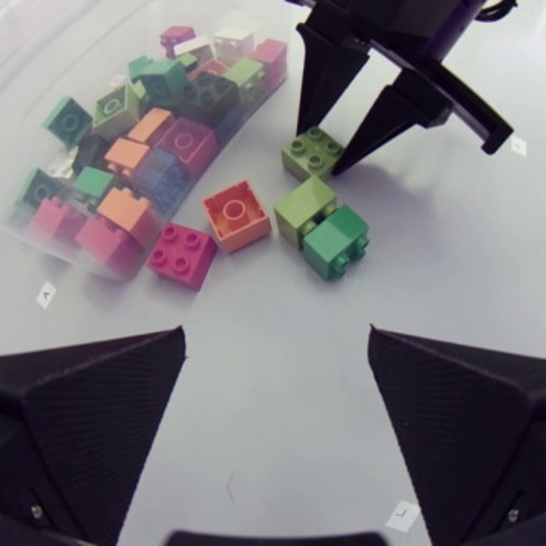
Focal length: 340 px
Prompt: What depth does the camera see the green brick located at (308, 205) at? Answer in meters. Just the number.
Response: 0.19

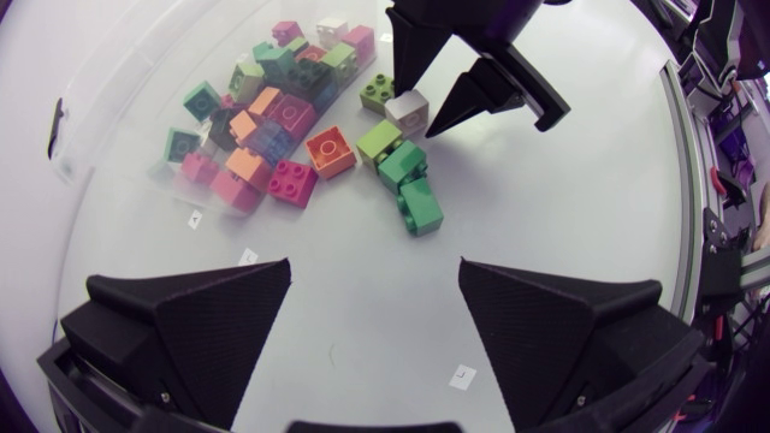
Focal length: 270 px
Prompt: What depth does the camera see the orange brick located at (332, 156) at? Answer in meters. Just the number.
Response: 0.22

